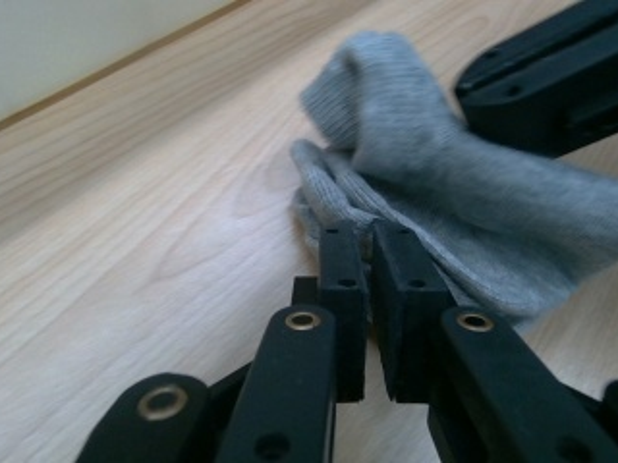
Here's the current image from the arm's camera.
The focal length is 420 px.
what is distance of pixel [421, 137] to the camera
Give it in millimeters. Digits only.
90

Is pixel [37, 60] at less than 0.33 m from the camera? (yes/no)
yes

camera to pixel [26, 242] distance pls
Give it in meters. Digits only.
0.12

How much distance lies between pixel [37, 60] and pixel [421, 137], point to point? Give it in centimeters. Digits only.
13

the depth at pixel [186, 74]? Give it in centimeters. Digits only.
17

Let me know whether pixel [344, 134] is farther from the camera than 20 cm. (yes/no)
no

